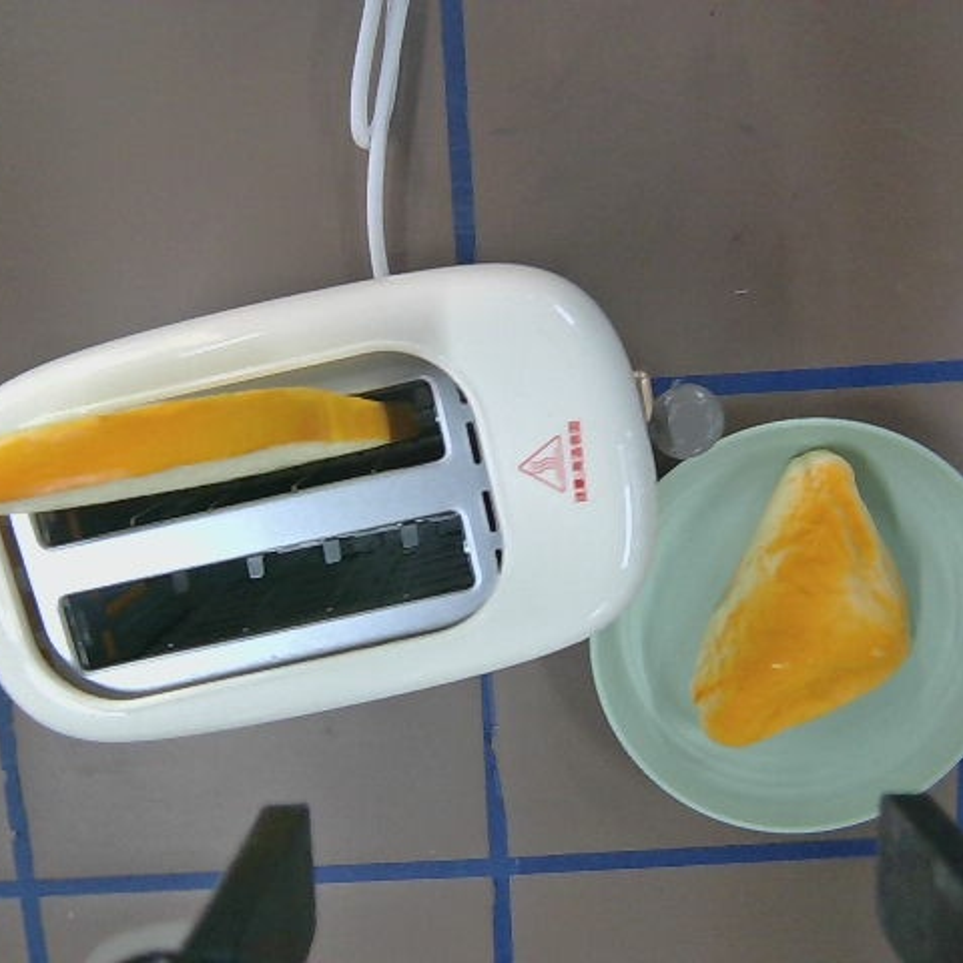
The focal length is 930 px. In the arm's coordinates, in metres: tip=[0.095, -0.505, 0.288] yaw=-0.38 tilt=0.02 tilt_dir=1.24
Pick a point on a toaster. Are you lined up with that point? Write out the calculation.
Toaster: pixel (460, 550)
Going straight down, the gripper lands at: (559, 626)
Error right in the picture ≈ -0.031 m
Error up in the picture ≈ 0.022 m
Picture right, in the arm's axes = (cos(yaw), sin(yaw)) = (cos(-0.38), sin(-0.38)) = (0.929, -0.371)
Picture up, in the arm's axes = (-sin(yaw), cos(yaw)) = (0.371, 0.929)
Move = error right × picture right + error up × picture up = -0.031 × (0.929, -0.371) + 0.022 × (0.371, 0.929) = (-0.021, 0.032) m
Target = tip + move = (0.095, -0.505) + (-0.021, 0.032) = (0.074, -0.473) m
Distance to move = √((-0.021)² + 0.032²) = 0.038 m
Lined up (within 0.02 m)? 0.038 ≥ 0.02, so no
